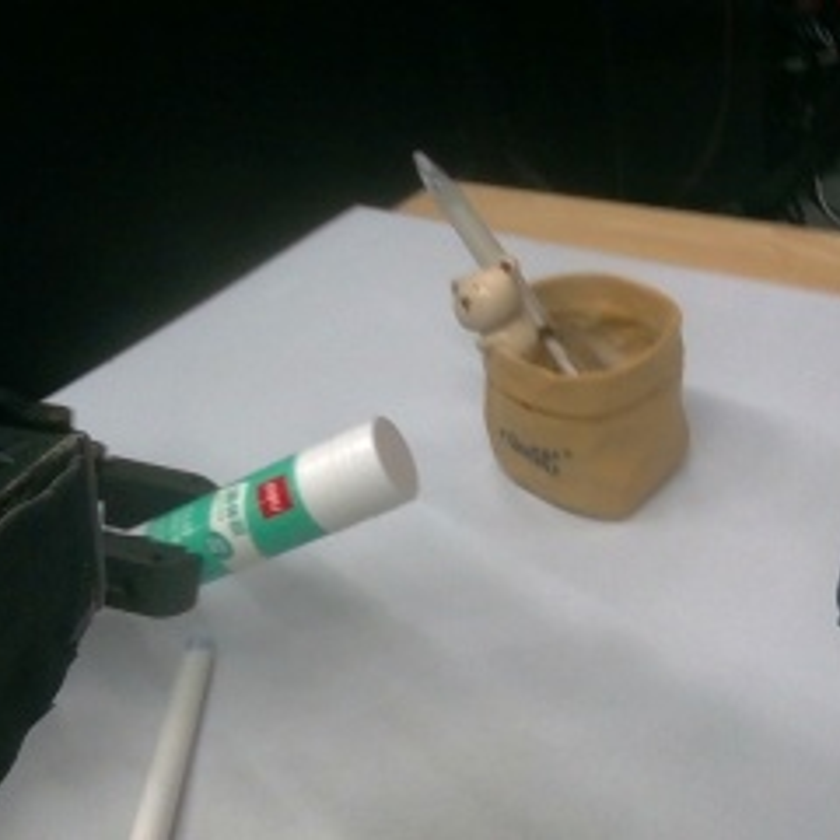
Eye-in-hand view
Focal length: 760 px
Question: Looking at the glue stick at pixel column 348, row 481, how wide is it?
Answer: 2.2 cm.

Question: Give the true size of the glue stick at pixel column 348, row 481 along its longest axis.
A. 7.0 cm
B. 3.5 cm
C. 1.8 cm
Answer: A

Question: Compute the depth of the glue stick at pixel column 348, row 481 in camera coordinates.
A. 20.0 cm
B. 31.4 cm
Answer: A

